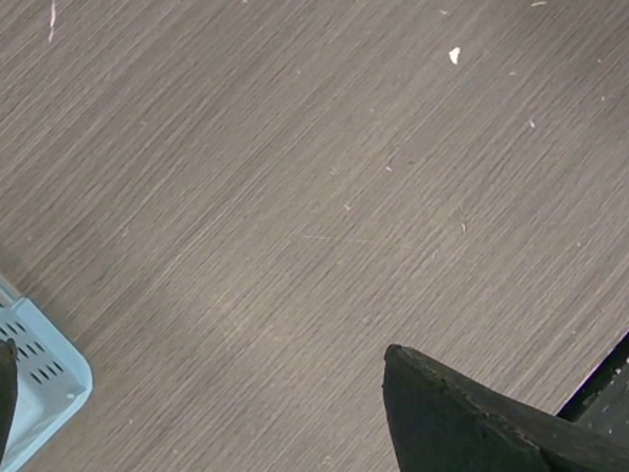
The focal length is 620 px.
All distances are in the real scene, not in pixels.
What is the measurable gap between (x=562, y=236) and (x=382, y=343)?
129 millimetres

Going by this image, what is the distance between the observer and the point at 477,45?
16.07 inches

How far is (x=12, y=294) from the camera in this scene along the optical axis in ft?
1.039

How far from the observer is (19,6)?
346 millimetres

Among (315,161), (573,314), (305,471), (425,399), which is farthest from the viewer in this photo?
(573,314)

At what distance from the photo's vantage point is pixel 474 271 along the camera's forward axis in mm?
388

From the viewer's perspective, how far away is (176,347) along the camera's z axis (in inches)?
13.40

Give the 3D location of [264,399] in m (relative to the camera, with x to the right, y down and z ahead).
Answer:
(-0.029, 0.093, 0.348)

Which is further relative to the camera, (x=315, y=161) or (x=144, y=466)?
(x=315, y=161)

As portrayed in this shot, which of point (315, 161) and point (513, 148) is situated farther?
point (513, 148)

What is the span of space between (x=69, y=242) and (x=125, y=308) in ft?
0.161

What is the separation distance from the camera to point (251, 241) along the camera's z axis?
359 mm

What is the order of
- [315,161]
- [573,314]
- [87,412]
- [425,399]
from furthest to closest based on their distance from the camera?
1. [573,314]
2. [315,161]
3. [87,412]
4. [425,399]

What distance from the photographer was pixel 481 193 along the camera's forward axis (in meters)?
0.396

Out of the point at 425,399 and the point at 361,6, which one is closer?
the point at 425,399

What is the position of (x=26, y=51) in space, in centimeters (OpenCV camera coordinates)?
(-16.6, -10.7, 34.3)

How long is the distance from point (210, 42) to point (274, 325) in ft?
0.559

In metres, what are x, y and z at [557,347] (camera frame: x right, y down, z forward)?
(0.142, 0.067, 0.393)

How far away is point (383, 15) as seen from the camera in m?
0.397

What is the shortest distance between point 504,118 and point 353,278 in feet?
0.447

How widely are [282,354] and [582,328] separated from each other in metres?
0.182

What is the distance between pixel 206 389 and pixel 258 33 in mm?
211

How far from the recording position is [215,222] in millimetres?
355
